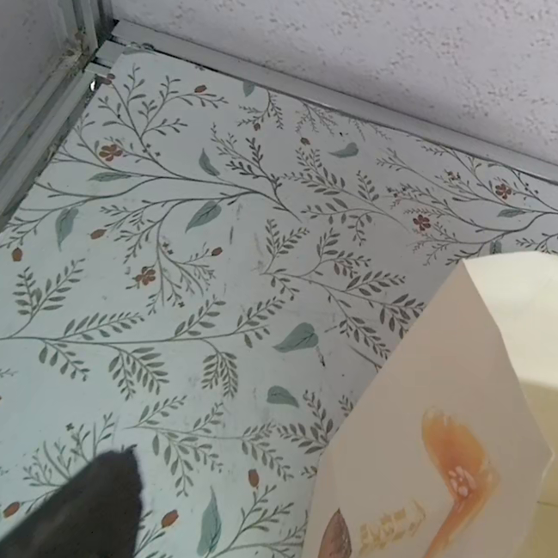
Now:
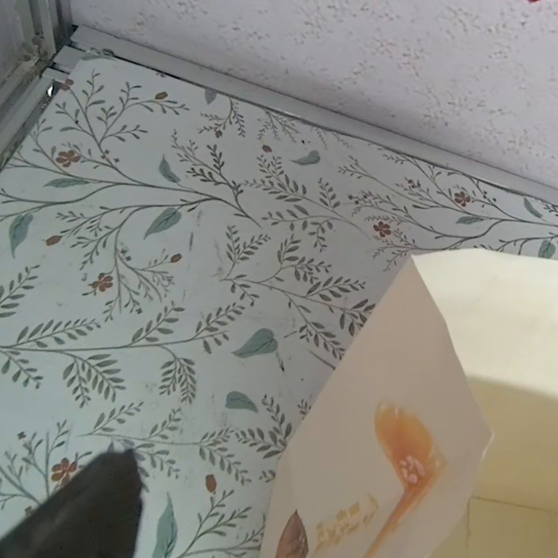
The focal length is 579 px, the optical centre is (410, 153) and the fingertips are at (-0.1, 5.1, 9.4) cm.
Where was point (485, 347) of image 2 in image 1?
[537, 351]
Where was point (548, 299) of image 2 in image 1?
out of view
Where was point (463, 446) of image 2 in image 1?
[520, 463]
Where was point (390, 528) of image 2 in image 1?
[442, 542]
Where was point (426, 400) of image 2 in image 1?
[478, 410]
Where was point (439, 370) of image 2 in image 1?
[493, 379]
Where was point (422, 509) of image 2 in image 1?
[477, 525]
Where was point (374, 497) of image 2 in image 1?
[421, 505]
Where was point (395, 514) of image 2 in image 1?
[445, 527]
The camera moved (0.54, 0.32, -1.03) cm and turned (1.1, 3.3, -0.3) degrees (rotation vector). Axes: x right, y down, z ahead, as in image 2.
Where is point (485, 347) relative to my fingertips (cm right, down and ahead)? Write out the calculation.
Same point in image 1: (537, 351)
Lens distortion: small
Without the rotation = (537, 351) rotated by (-1.1, -3.3, 0.3) degrees = (502, 362)
Shift in x = 502 - 485 = 17 px
Pixels from centre = 502 - 410 = 92 px
Depth = (focal length * move right - pixels from centre * move ahead) / shift = (579 * 0.54 - 92 * (-1.03)) / 17 = (312.66 - (-94.76)) / 17 = 407.42 / 17 = 24.0 cm
Right of the camera: about 3.1 cm
Down from the camera: about 7.6 cm
From the fingertips = (right, down, depth) - fingertips = (3.1, 7.6, 24.0) - (-0.1, 5.1, 9.4) = (3.2, 2.5, 14.6) cm
Is that point where the fingertips would close? no
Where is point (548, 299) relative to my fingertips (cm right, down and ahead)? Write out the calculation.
Same point in image 1: out of view, so can't triangulate
Depth by eye: about 22.4 cm
Right of the camera: about 5.4 cm
Down from the camera: about 5.3 cm
From the fingertips = (right, down, depth) - fingertips = (5.4, 5.3, 22.4) - (-0.1, 5.1, 9.4) = (5.5, 0.2, 13.0) cm
Is that point where the fingertips would close? no
